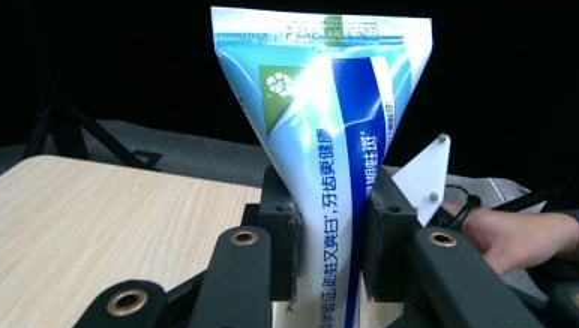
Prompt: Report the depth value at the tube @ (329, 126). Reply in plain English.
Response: In this image, the depth of the tube @ (329, 126) is roughly 8.1 cm.

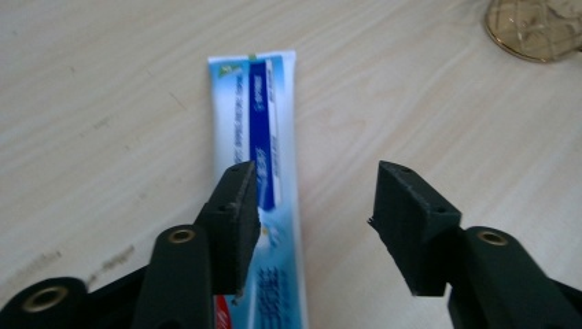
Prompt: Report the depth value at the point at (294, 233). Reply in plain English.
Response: In this image, the depth of the point at (294, 233) is roughly 15.4 cm.

